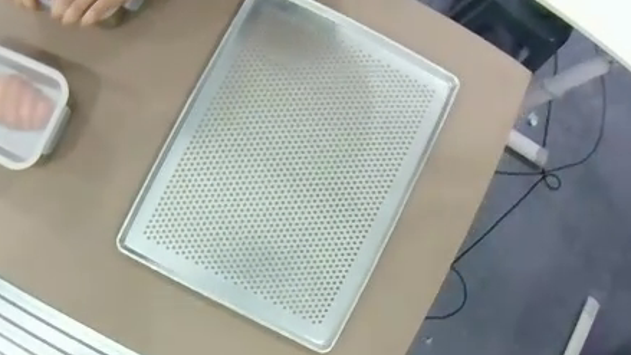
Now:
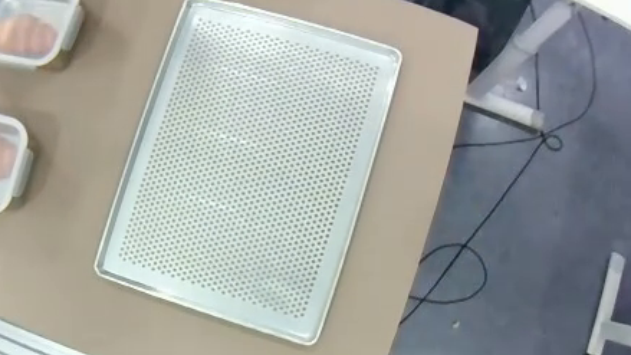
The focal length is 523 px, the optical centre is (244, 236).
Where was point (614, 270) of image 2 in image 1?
[587, 314]
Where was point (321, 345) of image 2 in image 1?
[334, 354]
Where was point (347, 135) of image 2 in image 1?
[393, 153]
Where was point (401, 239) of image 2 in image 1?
[428, 263]
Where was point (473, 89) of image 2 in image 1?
hidden
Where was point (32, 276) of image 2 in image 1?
[46, 239]
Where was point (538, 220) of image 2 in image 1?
[524, 254]
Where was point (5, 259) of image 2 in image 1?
[18, 216]
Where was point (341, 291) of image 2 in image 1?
[362, 304]
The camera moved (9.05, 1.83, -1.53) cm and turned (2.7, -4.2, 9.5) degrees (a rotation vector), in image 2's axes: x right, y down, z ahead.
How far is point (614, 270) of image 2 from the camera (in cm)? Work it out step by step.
Same point in image 1: (587, 314)
Lens distortion: too large to triangulate
Estimated depth ≈ 140.1 cm
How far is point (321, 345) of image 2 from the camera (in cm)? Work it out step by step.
Same point in image 1: (334, 354)
Lens distortion: small
With the camera's turn undone = (334, 354) rotated by (-2.7, 4.2, -9.5) degrees = (396, 362)
Shift in x = 396 - 321 = 75 px
Pixels from centre = 396 - 244 = 152 px
Depth = (focal length * move right - pixels from centre * move ahead) / shift = (523 * 9.05 - 152 * (-1.53)) / 75 = (4733.15 - (-232.56)) / 75 = 4965.71 / 75 = 66.2 cm
